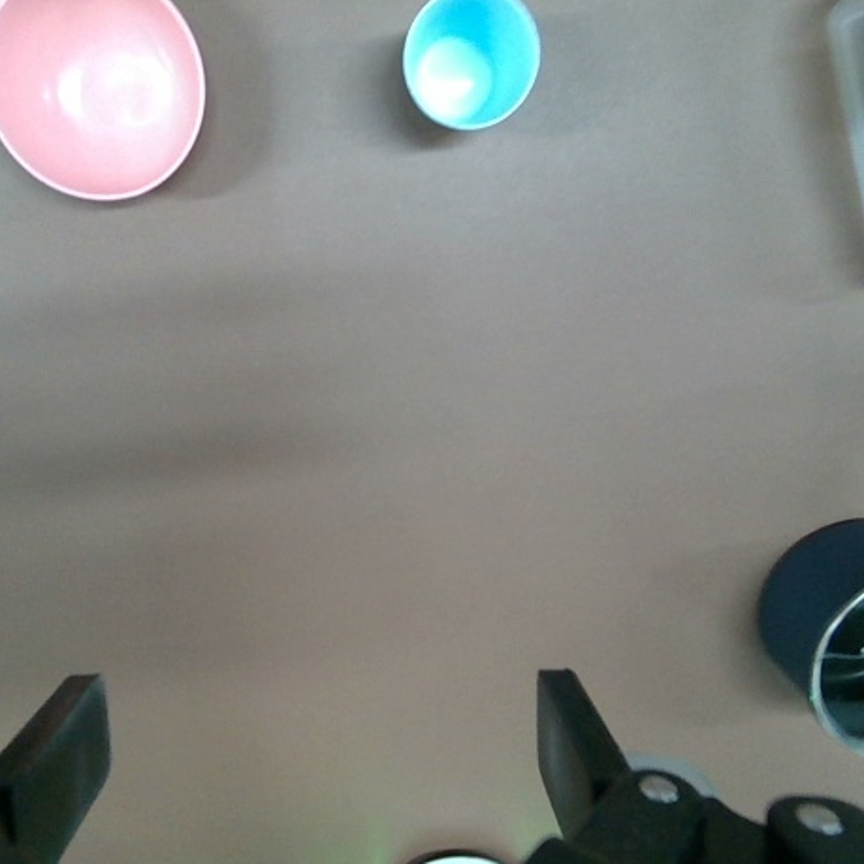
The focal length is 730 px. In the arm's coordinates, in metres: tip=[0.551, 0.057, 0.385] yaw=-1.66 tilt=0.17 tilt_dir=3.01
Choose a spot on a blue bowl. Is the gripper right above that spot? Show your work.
Blue bowl: pixel (471, 53)
Spot straight below the gripper: (356, 347)
Offset right in the picture ~ 0.079 m
Offset up in the picture ~ 0.195 m
Picture right, in the arm's axes = (cos(yaw), sin(yaw)) = (cos(-1.66), sin(-1.66)) = (-0.089, -0.996)
Picture up, in the arm's axes = (-sin(yaw), cos(yaw)) = (0.996, -0.089)
Move = offset right * picture right + offset up * picture up = 0.079 * (-0.089, -0.996) + 0.195 * (0.996, -0.089) = (0.187, -0.096) m
New position = tip + move = (0.551, 0.057) + (0.187, -0.096) = (0.738, -0.039) m
Distance to move = sqrt(0.187**2 + (-0.096)**2) = 0.210 m
Lined up (within 0.02 m)? 0.210 >= 0.02, so no
